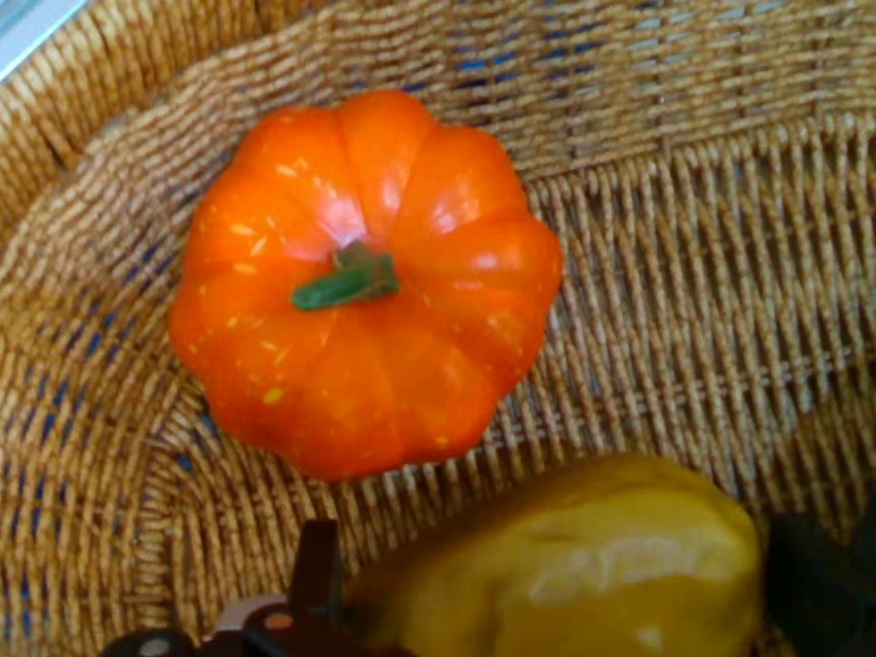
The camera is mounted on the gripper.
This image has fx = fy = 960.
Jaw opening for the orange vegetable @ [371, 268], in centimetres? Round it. 7 centimetres
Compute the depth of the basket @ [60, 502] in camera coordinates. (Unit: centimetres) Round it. 22 centimetres
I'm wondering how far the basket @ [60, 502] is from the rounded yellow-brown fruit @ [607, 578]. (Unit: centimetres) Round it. 12 centimetres
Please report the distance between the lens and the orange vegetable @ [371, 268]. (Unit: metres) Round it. 0.18 metres
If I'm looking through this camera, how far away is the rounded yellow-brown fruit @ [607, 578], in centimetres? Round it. 17 centimetres
